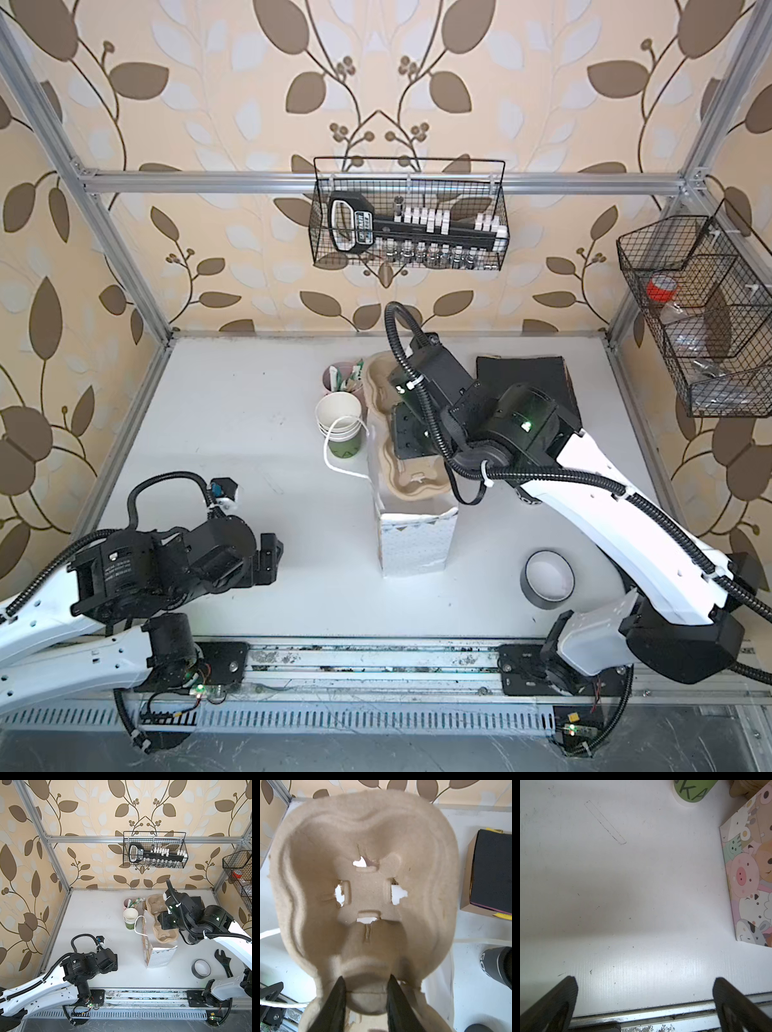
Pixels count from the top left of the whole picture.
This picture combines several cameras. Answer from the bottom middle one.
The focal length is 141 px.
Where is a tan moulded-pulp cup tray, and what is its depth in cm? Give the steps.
Pixel: (367, 835)
Edge pixels: (364, 791), (364, 1014)
Size in pixels = 1014 - 791 = 223 px
Real size ≈ 11.7 cm
Distance from the camera = focal length * real size / size in pixels = 141 * 11.7 / 223 = 7.4 cm
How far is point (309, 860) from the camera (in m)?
0.090
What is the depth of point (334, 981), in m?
0.098
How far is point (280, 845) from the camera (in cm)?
7.7
